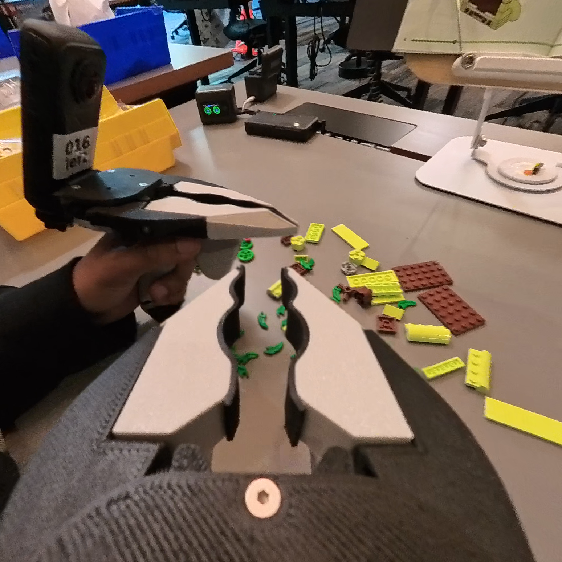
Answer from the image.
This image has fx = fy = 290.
pixel 310,76 distance from viewpoint: 190.2 centimeters
farther from camera (pixel 172,19 vs pixel 481,149): Pixel 172,19
Distance (pixel 172,19, pixel 341,3): 449.8 centimeters
farther object (pixel 145,370 | pixel 341,3): Pixel 341,3
